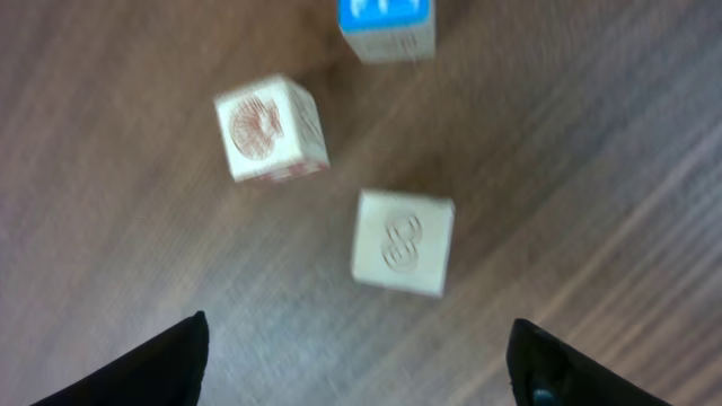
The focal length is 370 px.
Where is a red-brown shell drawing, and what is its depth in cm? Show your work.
Pixel: (256, 130)
Opposite edges: (250, 98), (262, 159)
Size in the image = √((262 - 250)² + (159 - 98)²) = 62 px
True size ≈ 2.2 cm
Distance = focal length × true size / size in the image = 370 × 2.2 / 62 = 13.1 cm
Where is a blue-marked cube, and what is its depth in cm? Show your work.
Pixel: (387, 26)
Opposite edges: (342, 31), (434, 31)
Size in the image = 434 - 342 = 92 px
True size ≈ 3.1 cm
Distance = focal length × true size / size in the image = 370 × 3.1 / 92 = 12.5 cm
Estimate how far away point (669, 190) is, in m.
0.124
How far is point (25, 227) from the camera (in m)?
0.205
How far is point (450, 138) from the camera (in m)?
0.142
